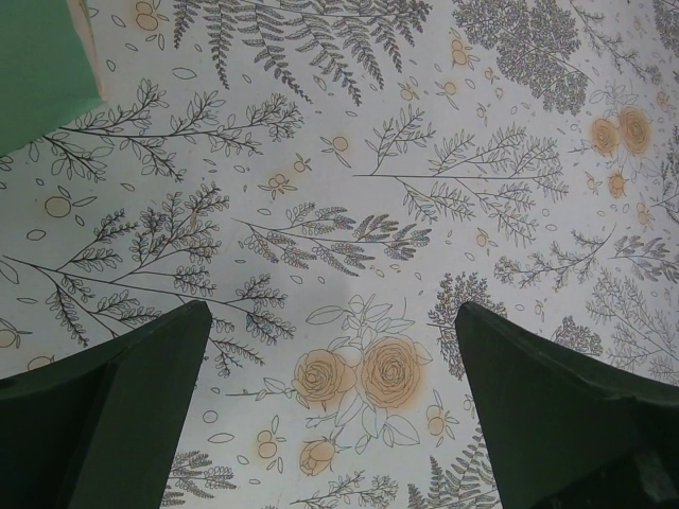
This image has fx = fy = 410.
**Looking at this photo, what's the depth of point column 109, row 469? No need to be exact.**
9 centimetres.

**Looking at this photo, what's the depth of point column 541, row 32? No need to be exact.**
29 centimetres.

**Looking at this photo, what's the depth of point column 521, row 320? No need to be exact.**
27 centimetres.

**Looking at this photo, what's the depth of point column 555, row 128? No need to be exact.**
29 centimetres.

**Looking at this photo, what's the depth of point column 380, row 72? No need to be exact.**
24 centimetres.

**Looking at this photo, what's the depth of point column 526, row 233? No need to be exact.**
27 centimetres.

